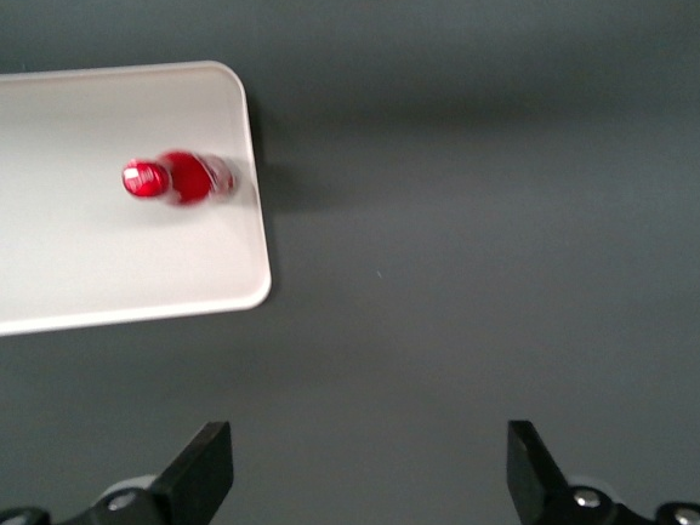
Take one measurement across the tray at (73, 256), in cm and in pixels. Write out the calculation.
Real size ≈ 26.2 cm
Edge pixels: (120, 68), (137, 320)
Size in the image = √((137 − 120)² + (320 − 68)²) = 253 px
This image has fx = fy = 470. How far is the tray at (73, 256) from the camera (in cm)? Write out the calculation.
Distance = focal length × real size / size in the image = 470 × 26.2 / 253 = 48.7 cm
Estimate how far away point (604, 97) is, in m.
0.535
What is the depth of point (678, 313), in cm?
59.0
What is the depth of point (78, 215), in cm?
48.3
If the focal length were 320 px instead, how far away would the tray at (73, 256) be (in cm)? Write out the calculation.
Distance = focal length × real size / size in the image = 320 × 26.2 / 253 = 33.1 cm
